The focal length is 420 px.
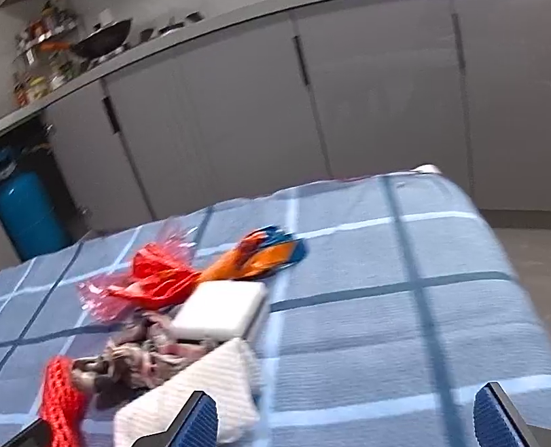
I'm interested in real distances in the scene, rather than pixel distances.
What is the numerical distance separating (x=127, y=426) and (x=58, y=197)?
1.981 metres

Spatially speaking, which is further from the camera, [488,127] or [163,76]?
[163,76]

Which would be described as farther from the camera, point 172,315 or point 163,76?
point 163,76

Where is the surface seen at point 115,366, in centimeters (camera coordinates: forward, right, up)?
(26.6, -11.4, -9.5)

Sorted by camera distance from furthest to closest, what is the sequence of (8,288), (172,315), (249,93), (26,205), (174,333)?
(26,205) → (249,93) → (8,288) → (172,315) → (174,333)

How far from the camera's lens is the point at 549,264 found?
95.1 cm

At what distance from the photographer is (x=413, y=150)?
3.725 feet

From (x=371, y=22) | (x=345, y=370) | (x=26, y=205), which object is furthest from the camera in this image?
(x=26, y=205)

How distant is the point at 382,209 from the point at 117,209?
1.635 m

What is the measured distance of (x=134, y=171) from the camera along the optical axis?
165.1cm

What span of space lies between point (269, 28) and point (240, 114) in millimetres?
302

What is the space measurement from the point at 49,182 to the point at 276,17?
1403mm

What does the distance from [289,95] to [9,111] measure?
176.1 centimetres

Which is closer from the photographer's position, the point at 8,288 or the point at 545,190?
the point at 8,288

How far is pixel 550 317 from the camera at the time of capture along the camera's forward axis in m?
0.803

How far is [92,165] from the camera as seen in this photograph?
1.735 meters

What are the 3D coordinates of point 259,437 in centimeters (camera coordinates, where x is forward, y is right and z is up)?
(21.5, -1.2, -12.0)

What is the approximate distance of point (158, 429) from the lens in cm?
21.6

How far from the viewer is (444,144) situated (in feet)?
3.564

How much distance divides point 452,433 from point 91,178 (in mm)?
1876

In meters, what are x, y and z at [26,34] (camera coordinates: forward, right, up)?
(1.938, -1.464, 1.132)

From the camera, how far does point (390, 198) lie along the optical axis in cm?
41.9

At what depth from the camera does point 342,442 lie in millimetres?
197
